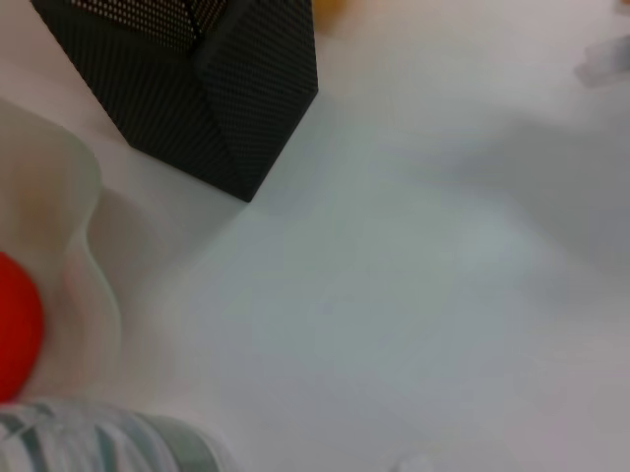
**Question:** how far away is the pen holder near (218, 89) from the camera in this shot
**Answer:** 0.206 metres

**Question:** Checking: how far is the surface at (528, 382) from my camera right now?
**Answer:** 0.248 metres

**Question:** Find how much deeper the surface at (564, 74) is than the surface at (67, 350) in this image.
**Answer:** 0.042 metres

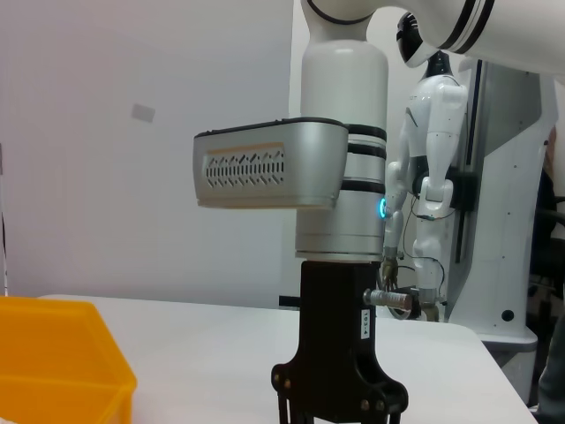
**Question:** how far away is the yellow trash can near (52, 361) from the camera in this shot
**Answer:** 0.403 metres

**Question:** Checking: how far is the surface at (87, 152) from my camera right now?
**Answer:** 0.758 metres

**Question:** Find how much deeper the surface at (244, 69) is than the surface at (326, 367) in this image.
**Answer:** 0.403 metres

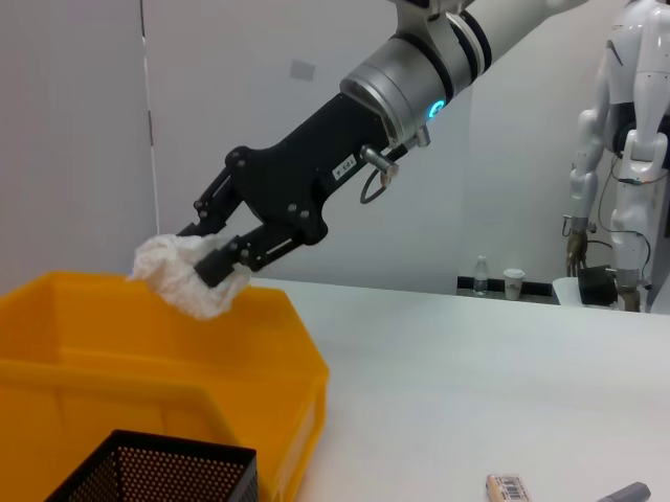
**Question:** how far away is the small grey wall plate near (302, 70) from the camera in this shot
**Answer:** 0.771 metres

**Question:** Checking: how far is the paper cup near (513, 283) from my camera right now?
**Answer:** 2.798 metres

**Question:** Find how much deeper the surface at (47, 94) is than the surface at (30, 436) in this image.
**Answer:** 0.214 metres

